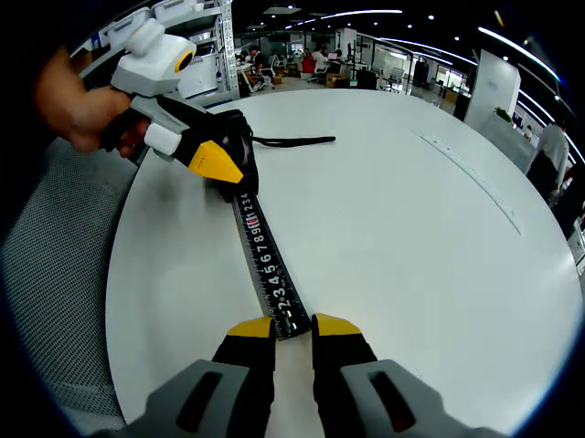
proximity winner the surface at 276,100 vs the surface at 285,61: surface at 276,100
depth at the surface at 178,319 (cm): 11.9
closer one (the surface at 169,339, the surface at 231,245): surface at 169,339
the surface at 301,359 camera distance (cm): 10.5
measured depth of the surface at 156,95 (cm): 12.2
